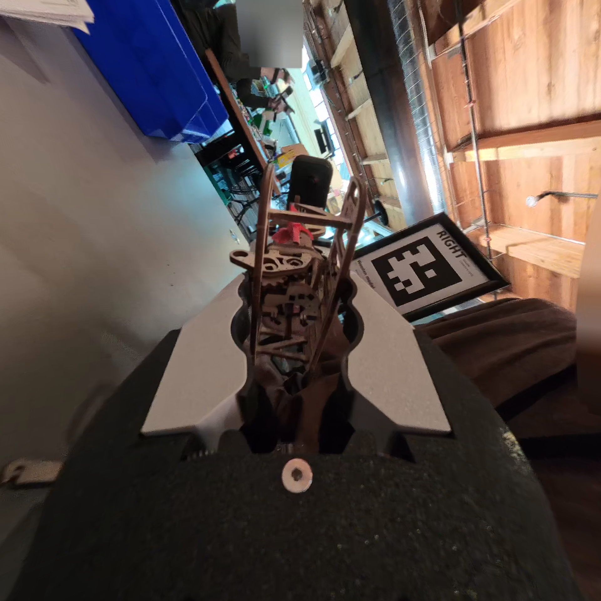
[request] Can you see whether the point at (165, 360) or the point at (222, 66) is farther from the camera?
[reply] point at (222, 66)
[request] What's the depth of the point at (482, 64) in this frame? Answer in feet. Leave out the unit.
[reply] 9.6
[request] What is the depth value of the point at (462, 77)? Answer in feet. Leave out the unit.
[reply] 10.6
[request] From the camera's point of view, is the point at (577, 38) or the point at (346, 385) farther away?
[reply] point at (577, 38)
